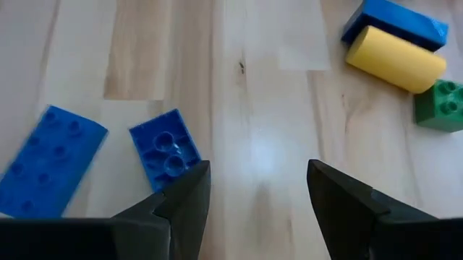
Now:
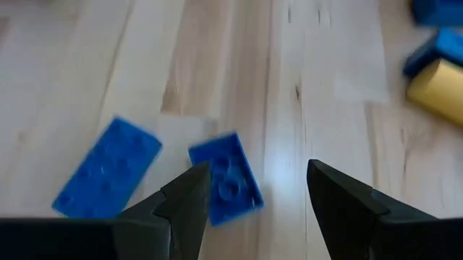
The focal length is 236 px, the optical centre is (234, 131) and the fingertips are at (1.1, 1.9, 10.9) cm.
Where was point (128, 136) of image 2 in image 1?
[66, 124]
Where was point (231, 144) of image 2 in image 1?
[173, 121]
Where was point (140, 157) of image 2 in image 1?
[82, 144]
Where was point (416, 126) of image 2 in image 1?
[355, 90]
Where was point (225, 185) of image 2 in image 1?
[170, 161]
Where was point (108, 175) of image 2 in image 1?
[47, 165]
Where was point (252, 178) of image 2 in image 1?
[195, 150]
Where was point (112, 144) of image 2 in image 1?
[48, 134]
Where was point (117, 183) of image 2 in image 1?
[57, 172]
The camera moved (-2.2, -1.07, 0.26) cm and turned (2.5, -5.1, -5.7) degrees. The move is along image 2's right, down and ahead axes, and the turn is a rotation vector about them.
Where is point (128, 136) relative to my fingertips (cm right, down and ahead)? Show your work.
Match in image 1: (66, 124)
Lens distortion: small
Without the rotation = (66, 124) rotated by (-2.5, 5.1, 5.7) degrees = (97, 120)
Shift in x = 97 - 128 = -31 px
Pixels from centre = 97 - 234 = -137 px
Depth = (focal length · move right - pixels from centre · move ahead) / shift = (236 · (-2.2) - (-137) · 0.26) / (-31) = (-519.2 - (-35.62)) / (-31) = -483.58 / (-31) = 15.6 cm
Right of the camera = (x - centre x) · depth / focal length = (128 - 234) · 15.6 / 236 = -7.0 cm
Down from the camera = (y - centre y) · depth / focal length = (136 - 131) · 15.6 / 236 = 0.3 cm
From the fingertips = (right, down, depth) - fingertips = (-7.0, 0.3, 15.6) - (1.1, 1.9, 10.9) = (-8.1, -1.6, 4.7) cm
Is that point where the fingertips would close? no
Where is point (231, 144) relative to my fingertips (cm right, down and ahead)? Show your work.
Match in image 1: (173, 121)
Lens distortion: small
Without the rotation = (173, 121) rotated by (-2.5, 5.1, 5.7) degrees = (196, 127)
Shift in x = 196 - 231 = -35 px
Pixels from centre = 196 - 234 = -38 px
Depth = (focal length · move right - pixels from centre · move ahead) / shift = (236 · (-2.2) - (-38) · 0.26) / (-35) = (-519.2 - (-9.88)) / (-35) = -509.32 / (-35) = 14.6 cm
Right of the camera = (x - centre x) · depth / focal length = (231 - 234) · 14.6 / 236 = -0.2 cm
Down from the camera = (y - centre y) · depth / focal length = (144 - 131) · 14.6 / 236 = 0.8 cm
From the fingertips = (right, down, depth) - fingertips = (-0.2, 0.8, 14.6) - (1.1, 1.9, 10.9) = (-1.3, -1.1, 3.7) cm
Is that point where the fingertips would close? no
